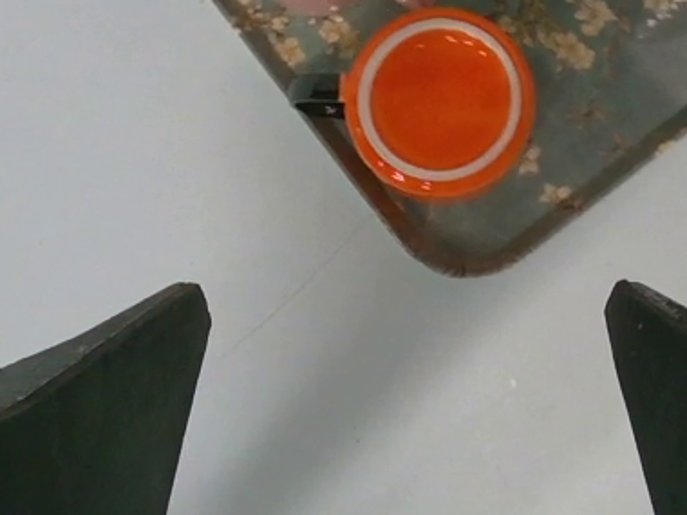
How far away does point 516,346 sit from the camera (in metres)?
0.382

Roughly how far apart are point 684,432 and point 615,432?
291 mm

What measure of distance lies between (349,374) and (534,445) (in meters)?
0.108

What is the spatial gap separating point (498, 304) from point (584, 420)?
0.078 meters

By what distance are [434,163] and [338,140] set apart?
0.102 m

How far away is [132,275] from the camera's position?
1.361ft

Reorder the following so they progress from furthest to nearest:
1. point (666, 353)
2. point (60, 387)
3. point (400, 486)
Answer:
point (400, 486) → point (666, 353) → point (60, 387)

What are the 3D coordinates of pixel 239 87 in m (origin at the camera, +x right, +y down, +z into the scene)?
(-0.058, -0.096, 0.402)

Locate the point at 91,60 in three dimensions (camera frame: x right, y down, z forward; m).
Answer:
(-0.144, -0.114, 0.415)

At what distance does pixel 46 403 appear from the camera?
9.0cm

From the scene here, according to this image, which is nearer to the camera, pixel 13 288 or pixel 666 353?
pixel 666 353

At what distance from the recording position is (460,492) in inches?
15.35

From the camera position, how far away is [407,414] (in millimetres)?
393

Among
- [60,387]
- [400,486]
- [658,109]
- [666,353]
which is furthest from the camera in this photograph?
[400,486]

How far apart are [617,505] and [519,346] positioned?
3.96 inches

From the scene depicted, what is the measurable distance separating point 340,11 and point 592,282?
0.668 ft

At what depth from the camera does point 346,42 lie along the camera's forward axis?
15.29 inches

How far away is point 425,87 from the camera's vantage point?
30.1 cm

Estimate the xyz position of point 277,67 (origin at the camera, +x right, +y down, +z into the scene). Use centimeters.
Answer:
(-3.6, -10.6, 39.5)

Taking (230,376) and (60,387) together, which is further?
(230,376)

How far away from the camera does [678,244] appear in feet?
1.203

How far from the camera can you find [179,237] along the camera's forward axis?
41.0 centimetres
